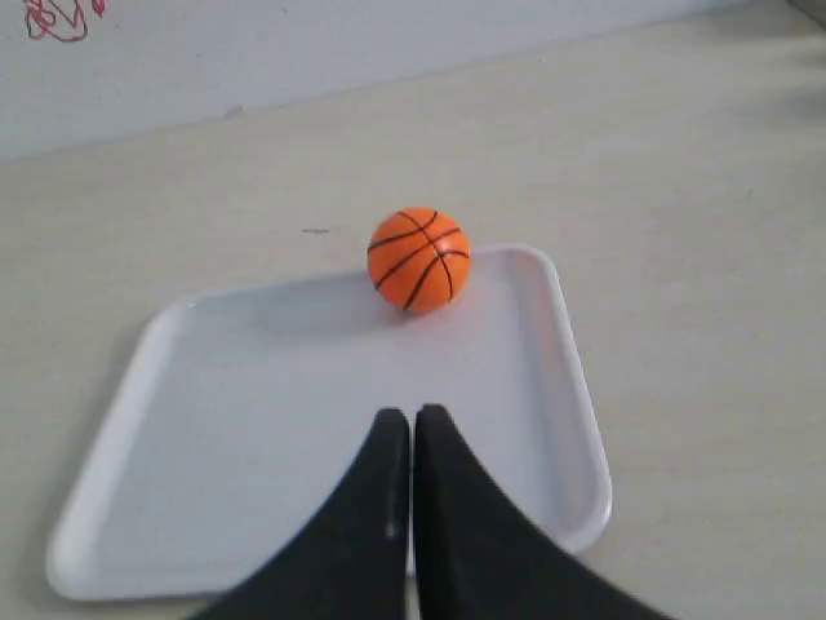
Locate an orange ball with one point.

<416, 258>

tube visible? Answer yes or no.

No

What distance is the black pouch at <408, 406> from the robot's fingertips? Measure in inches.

Not in the image

